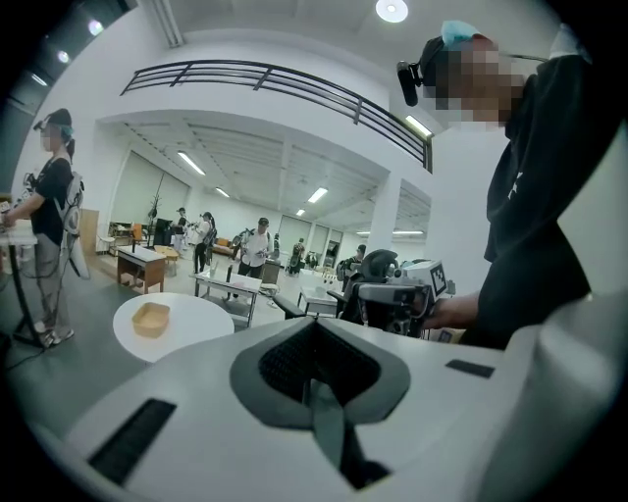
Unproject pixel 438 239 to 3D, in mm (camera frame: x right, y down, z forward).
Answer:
(1829, -128, 1794)

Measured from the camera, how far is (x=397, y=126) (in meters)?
1.950

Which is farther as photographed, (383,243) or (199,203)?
(199,203)

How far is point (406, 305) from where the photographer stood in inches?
7.65

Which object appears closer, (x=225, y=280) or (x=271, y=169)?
(x=225, y=280)

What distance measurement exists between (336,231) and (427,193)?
3002 millimetres

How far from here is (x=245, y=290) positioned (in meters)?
1.454

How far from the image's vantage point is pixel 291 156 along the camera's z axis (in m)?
2.412

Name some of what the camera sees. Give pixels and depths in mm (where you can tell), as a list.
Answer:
- container (152, 319)
- table (201, 319): 533 mm

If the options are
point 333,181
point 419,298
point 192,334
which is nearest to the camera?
point 419,298

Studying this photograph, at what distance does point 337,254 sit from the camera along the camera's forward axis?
4717mm

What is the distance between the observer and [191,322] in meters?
0.487

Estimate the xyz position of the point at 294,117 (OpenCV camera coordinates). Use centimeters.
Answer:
(-21.6, -157.5, 142.7)

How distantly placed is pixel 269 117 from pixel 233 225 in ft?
13.412

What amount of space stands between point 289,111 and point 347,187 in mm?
2037

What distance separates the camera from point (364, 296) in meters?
0.195

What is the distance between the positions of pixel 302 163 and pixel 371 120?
141.4cm

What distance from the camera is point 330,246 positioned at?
4724 millimetres
